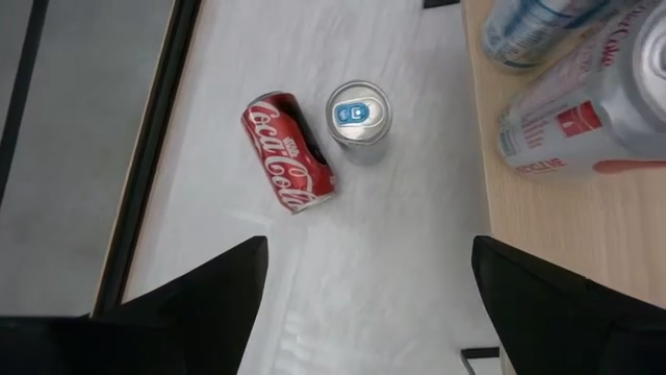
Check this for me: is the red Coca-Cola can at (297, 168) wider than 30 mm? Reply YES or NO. YES.
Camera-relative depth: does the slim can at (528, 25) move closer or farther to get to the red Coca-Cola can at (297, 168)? farther
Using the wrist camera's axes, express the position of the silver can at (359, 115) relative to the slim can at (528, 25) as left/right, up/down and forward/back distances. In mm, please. left 86; down 31; forward 78
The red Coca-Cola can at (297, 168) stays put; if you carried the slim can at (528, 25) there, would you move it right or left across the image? left
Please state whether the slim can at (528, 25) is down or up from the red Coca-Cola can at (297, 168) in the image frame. up
